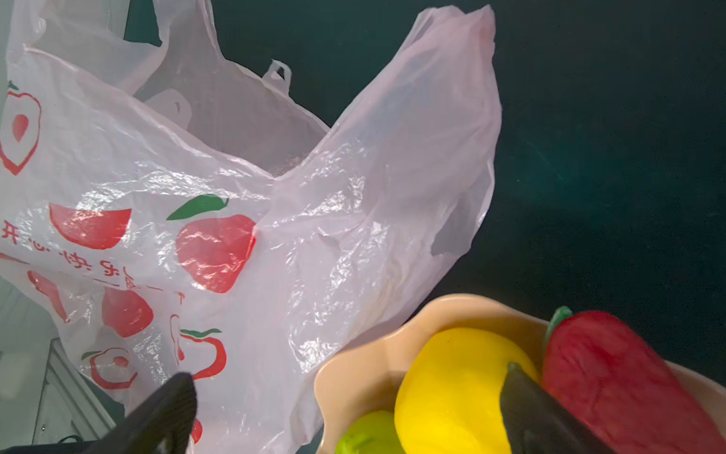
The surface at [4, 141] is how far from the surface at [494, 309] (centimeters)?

28.0 cm.

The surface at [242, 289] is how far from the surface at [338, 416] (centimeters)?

10.0 cm.

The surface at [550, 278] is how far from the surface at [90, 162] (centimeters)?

27.2 cm.

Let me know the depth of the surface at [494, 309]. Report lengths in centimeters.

16.1 cm.

